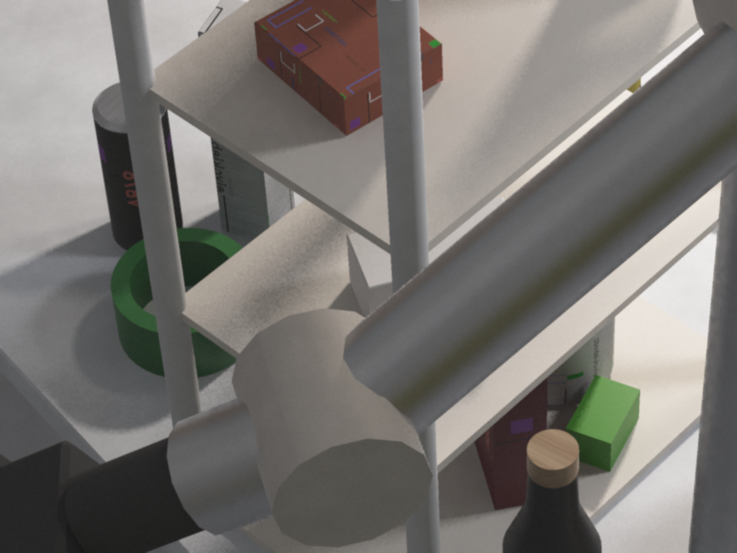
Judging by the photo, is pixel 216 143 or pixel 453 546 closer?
pixel 453 546

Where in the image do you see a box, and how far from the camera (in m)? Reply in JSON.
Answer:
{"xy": [335, 57], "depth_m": 1.499}

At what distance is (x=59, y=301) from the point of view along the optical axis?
1.955m

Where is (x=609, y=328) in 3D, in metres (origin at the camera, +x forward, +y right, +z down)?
(1.825, 0.165, 0.035)

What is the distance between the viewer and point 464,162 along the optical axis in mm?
1480

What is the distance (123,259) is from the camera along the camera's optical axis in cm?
191.4

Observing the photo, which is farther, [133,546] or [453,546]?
[453,546]

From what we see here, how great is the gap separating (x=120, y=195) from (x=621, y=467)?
415 mm

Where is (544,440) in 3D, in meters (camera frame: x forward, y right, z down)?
(1.550, 0.102, 0.095)

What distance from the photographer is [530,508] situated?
61.96 inches

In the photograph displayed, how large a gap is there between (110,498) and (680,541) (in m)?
0.655

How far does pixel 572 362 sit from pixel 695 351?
0.113 metres

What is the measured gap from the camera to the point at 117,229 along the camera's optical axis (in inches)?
77.51

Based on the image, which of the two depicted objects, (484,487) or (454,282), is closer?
(454,282)

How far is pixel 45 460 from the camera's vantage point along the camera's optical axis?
125.8cm

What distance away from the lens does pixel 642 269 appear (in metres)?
1.680

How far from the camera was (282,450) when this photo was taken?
1.157m

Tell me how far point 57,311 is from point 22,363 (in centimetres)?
5.4
